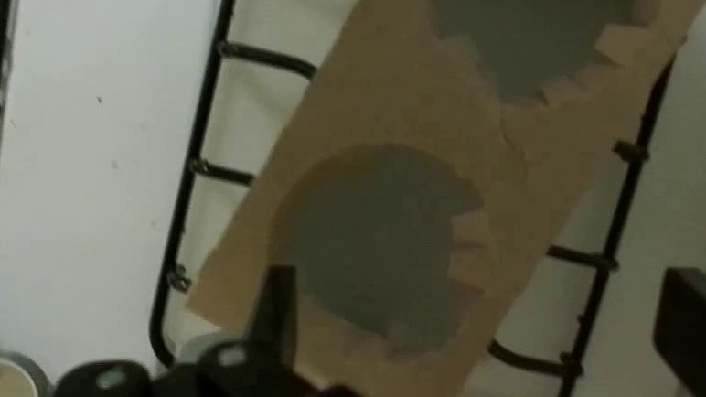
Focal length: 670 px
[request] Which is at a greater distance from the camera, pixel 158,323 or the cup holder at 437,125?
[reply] pixel 158,323
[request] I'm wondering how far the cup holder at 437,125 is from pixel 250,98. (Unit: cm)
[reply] 15
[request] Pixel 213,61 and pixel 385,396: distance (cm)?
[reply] 20
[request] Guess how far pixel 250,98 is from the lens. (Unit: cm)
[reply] 35
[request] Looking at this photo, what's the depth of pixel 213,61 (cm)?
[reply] 34
